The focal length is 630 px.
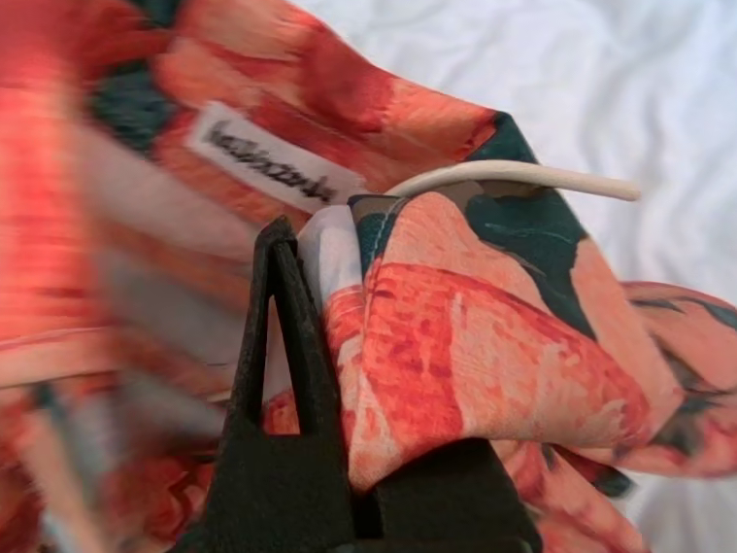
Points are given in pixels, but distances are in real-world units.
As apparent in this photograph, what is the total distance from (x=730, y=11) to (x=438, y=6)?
0.244 m

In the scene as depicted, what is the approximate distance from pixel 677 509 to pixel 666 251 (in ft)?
0.580

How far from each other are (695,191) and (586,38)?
17.0 centimetres

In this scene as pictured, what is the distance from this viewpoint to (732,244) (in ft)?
1.548

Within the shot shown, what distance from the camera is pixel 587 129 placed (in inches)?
20.97

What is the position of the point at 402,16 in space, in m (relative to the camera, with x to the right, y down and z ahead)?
(0.032, -0.267, 0.647)

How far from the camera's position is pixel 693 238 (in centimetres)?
48.4

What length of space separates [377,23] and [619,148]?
0.281 metres

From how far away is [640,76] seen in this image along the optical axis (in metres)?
0.535

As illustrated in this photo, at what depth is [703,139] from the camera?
1.640ft

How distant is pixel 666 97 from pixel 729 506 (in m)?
0.296

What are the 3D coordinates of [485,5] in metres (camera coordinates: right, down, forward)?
(0.108, -0.260, 0.617)

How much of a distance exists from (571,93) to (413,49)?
16.4cm

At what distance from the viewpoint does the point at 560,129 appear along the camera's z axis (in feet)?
1.772

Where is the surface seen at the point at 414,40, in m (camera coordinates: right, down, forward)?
(0.043, -0.236, 0.633)

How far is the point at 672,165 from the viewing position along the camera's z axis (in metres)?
0.500

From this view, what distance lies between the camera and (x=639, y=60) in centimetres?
54.1

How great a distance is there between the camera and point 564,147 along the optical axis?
0.534m
